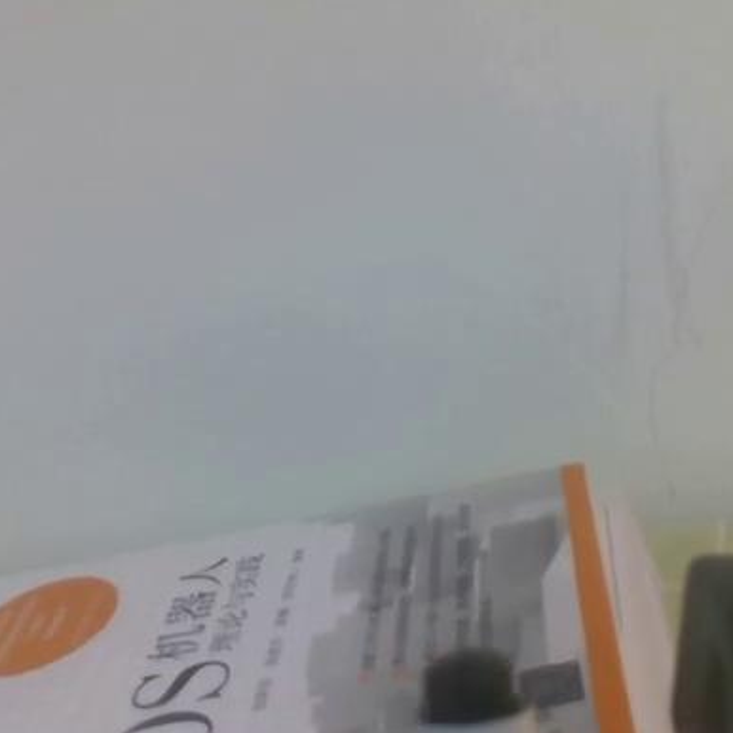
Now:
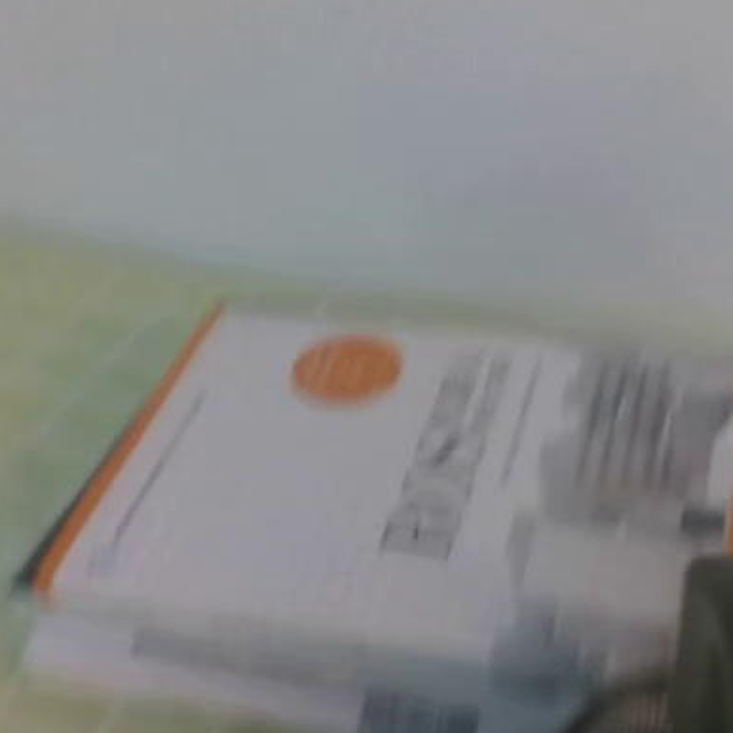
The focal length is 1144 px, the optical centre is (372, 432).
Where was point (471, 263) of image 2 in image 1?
[228, 485]
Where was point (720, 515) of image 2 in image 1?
[572, 665]
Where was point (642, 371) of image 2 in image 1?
[435, 522]
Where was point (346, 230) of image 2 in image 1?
[71, 489]
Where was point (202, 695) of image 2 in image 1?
out of view
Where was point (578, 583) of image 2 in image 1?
out of view
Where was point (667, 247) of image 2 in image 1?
[444, 397]
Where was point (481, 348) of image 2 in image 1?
[224, 553]
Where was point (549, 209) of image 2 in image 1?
[295, 389]
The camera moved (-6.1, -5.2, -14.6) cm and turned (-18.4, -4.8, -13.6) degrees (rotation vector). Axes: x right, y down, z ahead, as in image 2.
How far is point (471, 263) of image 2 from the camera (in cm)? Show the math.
Same point in image 1: (228, 485)
Lens distortion: small
Without the rotation = (228, 485) rotated by (18.4, 4.8, 13.6) degrees = (357, 88)
Shift in y = 88 − 263 = -175 px
Pixels from centre = 88 − 432 = -344 px
Depth = (focal length × move down − pixels from centre × move ahead) / shift = (1144 × (-5.2) − (-344) × (-14.6)) / (-175) = (-5948.8 − 5022.4) / (-175) = -10971.2 / (-175) = 62.7 cm
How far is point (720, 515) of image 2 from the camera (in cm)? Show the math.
Same point in image 1: (572, 665)
Lens distortion: small
Without the rotation = (572, 665) rotated by (18.4, 4.8, 13.6) degrees = (650, 350)
Shift in y = 350 − 515 = -165 px
Pixels from centre = 350 − 432 = -82 px
Depth = (focal length × move down − pixels from centre × move ahead) / shift = (1144 × (-5.2) − (-82) × (-14.6)) / (-165) = (-5948.8 − 1197.2) / (-165) = -7146 / (-165) = 43.3 cm
